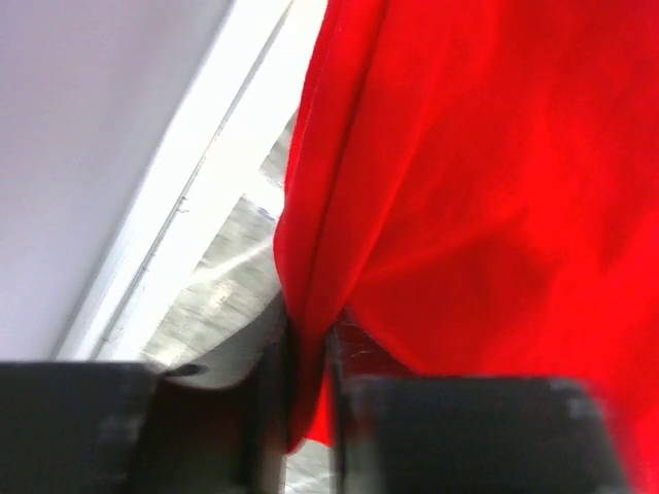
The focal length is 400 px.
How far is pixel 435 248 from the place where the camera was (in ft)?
0.449

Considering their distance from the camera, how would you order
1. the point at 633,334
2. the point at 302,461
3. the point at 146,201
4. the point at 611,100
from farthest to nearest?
the point at 302,461 → the point at 146,201 → the point at 633,334 → the point at 611,100

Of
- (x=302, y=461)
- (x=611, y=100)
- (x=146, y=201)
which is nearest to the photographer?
(x=611, y=100)

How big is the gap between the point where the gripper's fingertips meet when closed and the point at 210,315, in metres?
0.066

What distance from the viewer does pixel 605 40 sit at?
0.368 ft

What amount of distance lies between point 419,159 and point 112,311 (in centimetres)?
16.9

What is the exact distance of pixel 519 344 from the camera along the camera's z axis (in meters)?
0.146

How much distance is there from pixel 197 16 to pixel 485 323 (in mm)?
154

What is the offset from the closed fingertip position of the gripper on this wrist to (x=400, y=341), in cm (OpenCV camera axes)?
(3.3, 1.6, 0.1)

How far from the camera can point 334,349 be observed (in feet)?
0.294

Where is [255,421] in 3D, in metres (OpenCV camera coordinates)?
(-0.012, 0.030, 0.069)

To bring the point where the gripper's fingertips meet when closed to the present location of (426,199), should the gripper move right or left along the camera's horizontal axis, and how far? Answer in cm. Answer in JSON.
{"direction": "right", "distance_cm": 3.8}

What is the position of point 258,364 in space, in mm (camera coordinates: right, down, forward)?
(-14, 23, 79)

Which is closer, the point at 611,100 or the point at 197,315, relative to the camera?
the point at 611,100

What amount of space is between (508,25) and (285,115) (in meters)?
0.079

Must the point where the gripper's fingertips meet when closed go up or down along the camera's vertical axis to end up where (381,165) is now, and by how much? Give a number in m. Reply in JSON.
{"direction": "up", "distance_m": 0.044}

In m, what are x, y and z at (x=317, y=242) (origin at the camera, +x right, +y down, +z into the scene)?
(-0.003, -0.002, 0.121)

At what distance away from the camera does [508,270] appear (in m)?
0.137

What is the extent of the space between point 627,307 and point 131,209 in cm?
20.2

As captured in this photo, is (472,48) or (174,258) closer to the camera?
(472,48)

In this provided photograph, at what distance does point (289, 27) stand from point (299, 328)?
0.106 m

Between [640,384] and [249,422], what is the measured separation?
0.150 metres

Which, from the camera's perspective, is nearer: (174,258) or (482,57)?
(482,57)

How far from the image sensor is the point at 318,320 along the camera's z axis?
117 millimetres

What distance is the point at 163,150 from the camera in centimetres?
17.1

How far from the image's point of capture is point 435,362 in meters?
0.153

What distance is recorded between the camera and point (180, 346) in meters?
0.200
